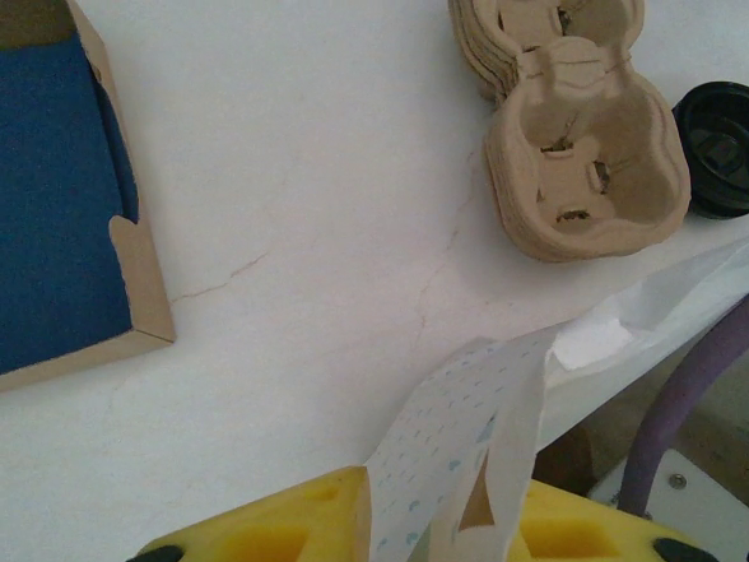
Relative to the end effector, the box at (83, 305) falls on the left.
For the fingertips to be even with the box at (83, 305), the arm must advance 0.189 m.
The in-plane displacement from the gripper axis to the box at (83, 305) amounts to 0.191 m left and 0.053 m down.
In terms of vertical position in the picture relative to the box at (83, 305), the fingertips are further down.
